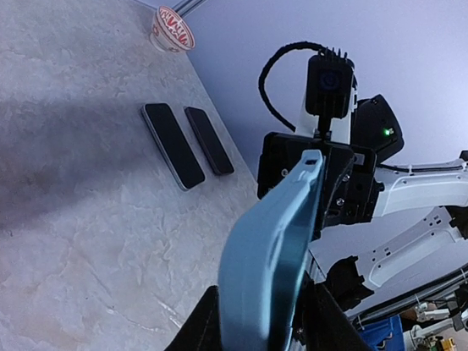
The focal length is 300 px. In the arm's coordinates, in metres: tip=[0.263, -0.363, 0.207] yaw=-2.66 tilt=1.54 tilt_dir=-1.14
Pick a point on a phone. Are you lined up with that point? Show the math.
Phone: at (170, 139)
Where the gripper would land if lowered vertically: (47, 346)
Offset right in the image ~ 0.016 m
Offset up in the image ~ 0.341 m
Image right, in the arm's axes = (cos(yaw), sin(yaw)) = (cos(-2.66), sin(-2.66)) = (-0.886, -0.463)
Image up, in the arm's axes = (-sin(yaw), cos(yaw)) = (0.463, -0.886)
Move = offset right * image right + offset up * image up = 0.016 * (-0.886, -0.463) + 0.341 * (0.463, -0.886) = (0.144, -0.310) m
Goal = tip + move = (0.263, -0.363) + (0.144, -0.310) = (0.407, -0.673) m
Distance to move = sqrt(0.144**2 + (-0.310)**2) = 0.342 m
Lined up (within 0.02 m)? 0.342 >= 0.02, so no
